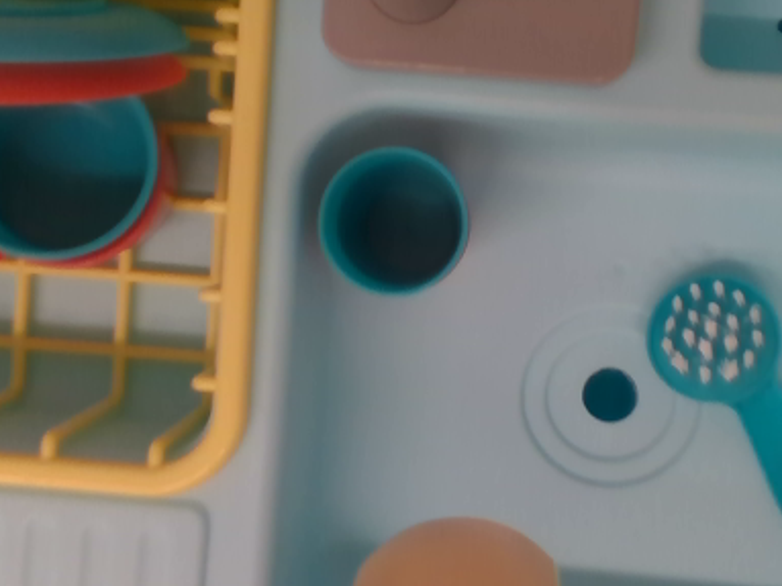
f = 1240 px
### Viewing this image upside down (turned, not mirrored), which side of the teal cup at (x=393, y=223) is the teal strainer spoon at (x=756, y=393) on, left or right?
left

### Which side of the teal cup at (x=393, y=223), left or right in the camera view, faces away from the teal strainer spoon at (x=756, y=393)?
left

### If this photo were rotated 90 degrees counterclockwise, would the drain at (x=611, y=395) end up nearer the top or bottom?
top

